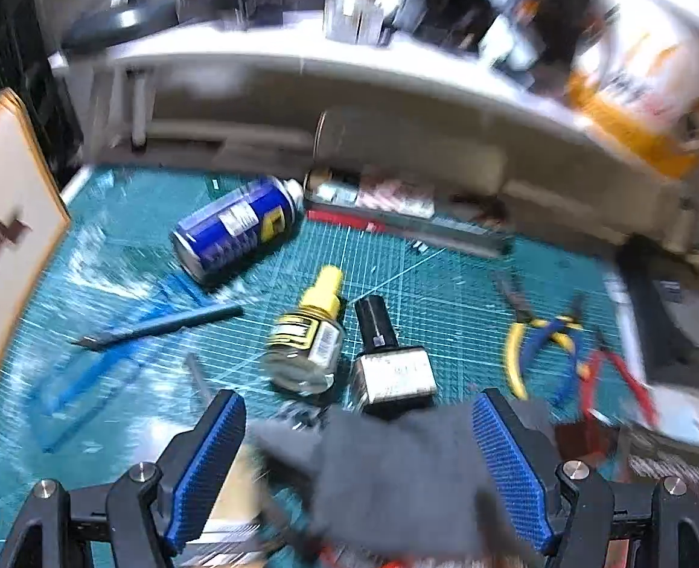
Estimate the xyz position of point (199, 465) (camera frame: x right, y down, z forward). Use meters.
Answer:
(-0.036, 0.042, 0.075)

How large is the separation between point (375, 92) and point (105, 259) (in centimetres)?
29.7

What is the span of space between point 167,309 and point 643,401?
1.370ft

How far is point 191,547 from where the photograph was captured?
5.74 inches

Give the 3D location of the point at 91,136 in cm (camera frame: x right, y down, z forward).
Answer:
(-31.8, -18.4, 35.2)

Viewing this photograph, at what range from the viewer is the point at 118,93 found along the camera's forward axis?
1.130 feet

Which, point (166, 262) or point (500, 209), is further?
point (500, 209)

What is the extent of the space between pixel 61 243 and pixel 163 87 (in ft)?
0.665

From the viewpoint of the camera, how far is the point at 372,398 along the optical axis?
0.638 feet

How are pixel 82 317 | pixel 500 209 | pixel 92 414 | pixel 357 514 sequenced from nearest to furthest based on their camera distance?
pixel 357 514, pixel 92 414, pixel 82 317, pixel 500 209

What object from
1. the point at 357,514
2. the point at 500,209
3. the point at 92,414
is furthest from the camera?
the point at 500,209

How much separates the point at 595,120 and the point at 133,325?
39.1 centimetres

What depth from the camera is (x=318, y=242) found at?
0.314m

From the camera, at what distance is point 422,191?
1.161ft

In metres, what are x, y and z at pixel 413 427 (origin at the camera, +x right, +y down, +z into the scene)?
(0.034, 0.077, 0.189)

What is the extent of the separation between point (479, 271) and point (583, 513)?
0.923 ft

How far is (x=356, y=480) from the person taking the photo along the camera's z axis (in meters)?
0.160

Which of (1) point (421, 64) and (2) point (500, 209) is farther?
(2) point (500, 209)

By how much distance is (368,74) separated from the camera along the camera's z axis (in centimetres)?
24.2

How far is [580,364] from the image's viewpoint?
0.269 meters

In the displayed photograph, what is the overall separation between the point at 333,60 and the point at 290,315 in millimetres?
183

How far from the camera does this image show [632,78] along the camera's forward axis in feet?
0.586

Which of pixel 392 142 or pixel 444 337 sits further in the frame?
pixel 392 142
